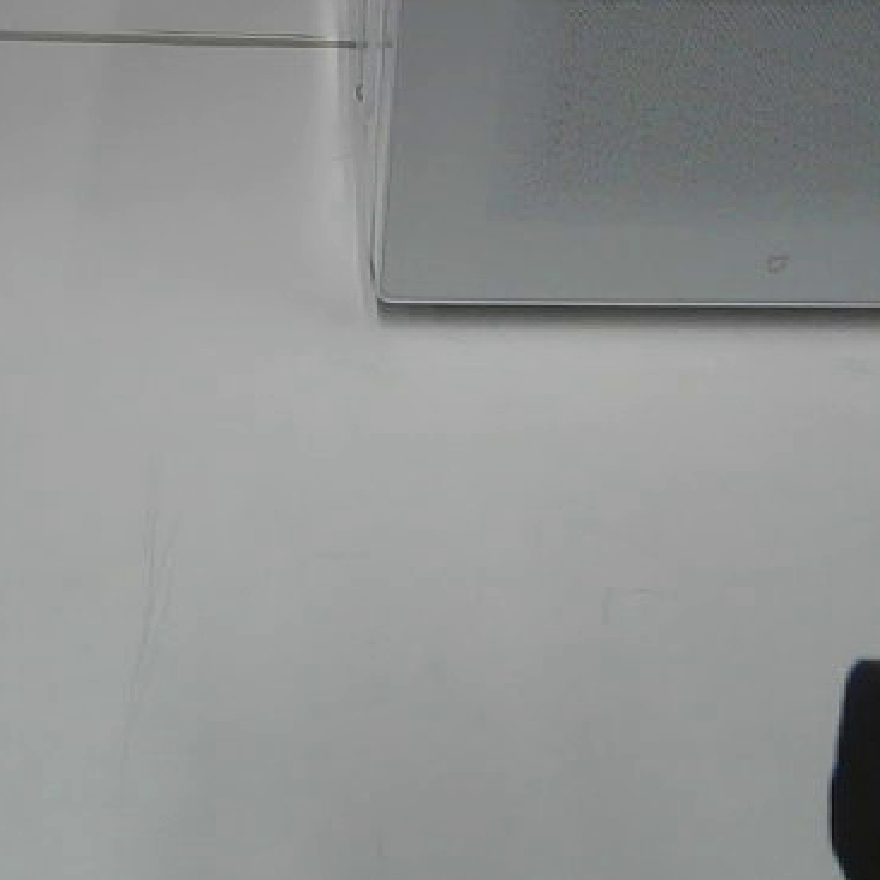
**Is the microwave located at (597, 126) still farther away than 60 cm along the line the tool tip is pointing? (Y/N)**
N.

**Estimate the sideways and vertical offset of the microwave located at (597, 126) from the gripper's line of sight. Reply in plain English.**
You'd go 9.8 cm right and 3.5 cm up.

